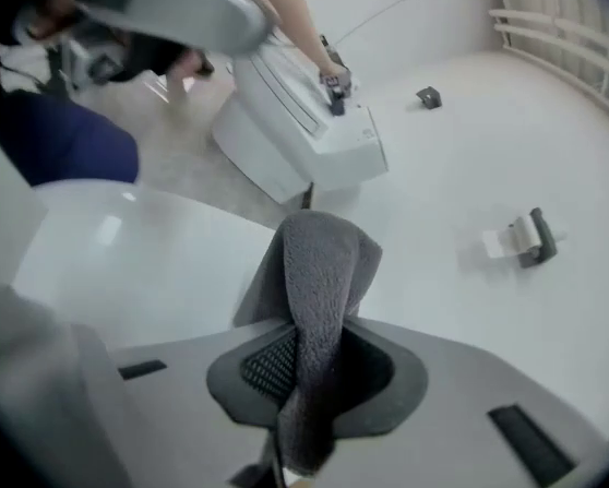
Between point (449, 104) and point (452, 168), the nearer to the camera turns out to be point (452, 168).
Between point (327, 292) and point (174, 165), the nearer to the camera turns out to be point (327, 292).
Between point (392, 103) and point (406, 259), the nearer to the camera turns out to be point (406, 259).
From the viewpoint of this photo, point (386, 121) is 95.4 centimeters away.
